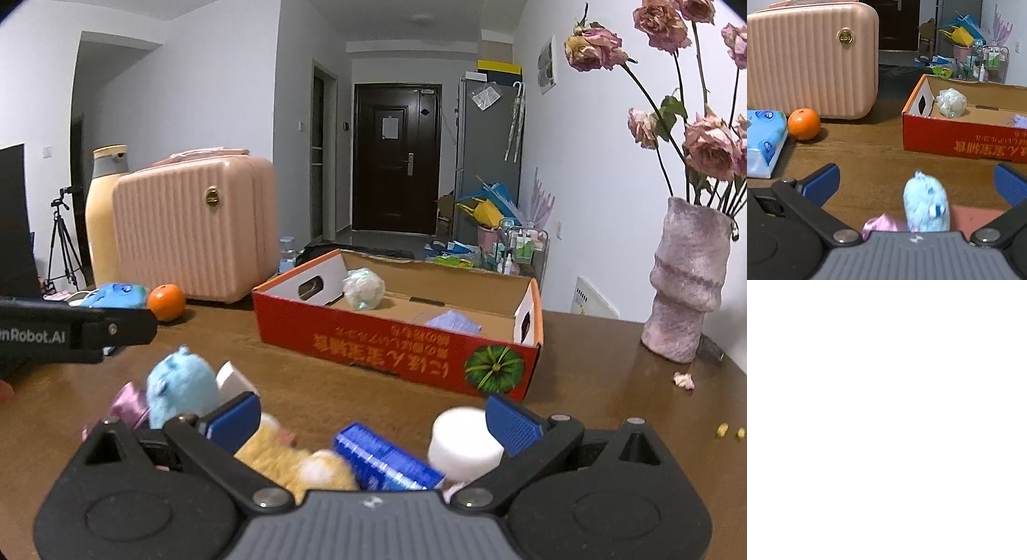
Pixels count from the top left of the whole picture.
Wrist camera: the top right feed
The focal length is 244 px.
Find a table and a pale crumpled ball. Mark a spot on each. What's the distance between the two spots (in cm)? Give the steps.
Table: at (867, 149), depth ≈ 41.5 cm
Pale crumpled ball: at (951, 102), depth ≈ 52.4 cm
Offset across the image ≈ 18.2 cm
Depth offset = 52.4 − 41.5 = 10.9 cm
Straight-line distance = √(offset across the image² + depth offset²) = √(18.2² + 10.9²) = 21.2 cm
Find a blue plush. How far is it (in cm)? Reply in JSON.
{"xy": [926, 202], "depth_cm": 20.5}
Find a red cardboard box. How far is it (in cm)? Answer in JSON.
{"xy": [994, 145], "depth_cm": 38.1}
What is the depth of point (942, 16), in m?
2.875
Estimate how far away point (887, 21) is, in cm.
459.3
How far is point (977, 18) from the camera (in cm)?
289.4
